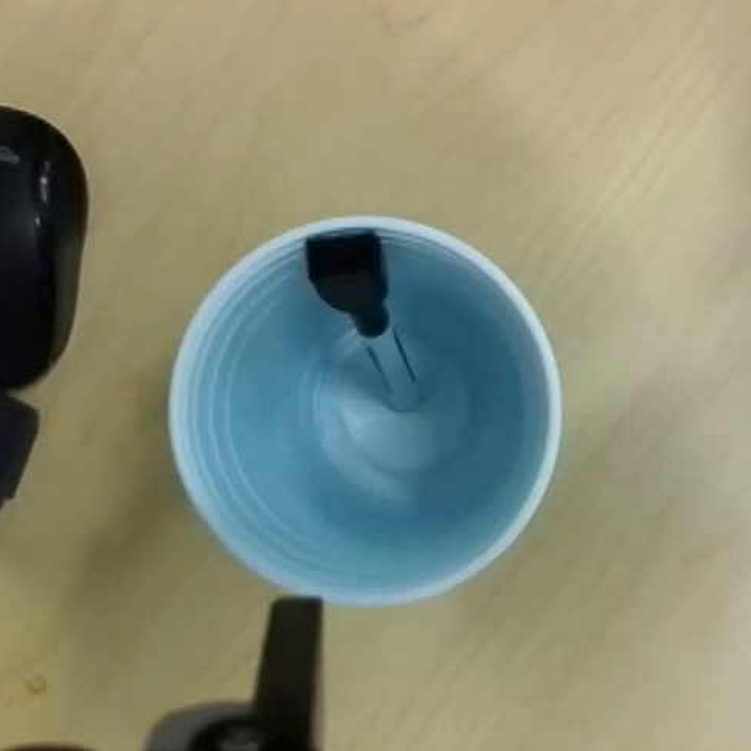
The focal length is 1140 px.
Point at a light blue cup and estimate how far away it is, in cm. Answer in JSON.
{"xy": [366, 500], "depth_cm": 38.6}
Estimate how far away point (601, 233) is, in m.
0.383
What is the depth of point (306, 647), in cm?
14.3
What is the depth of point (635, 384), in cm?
38.6
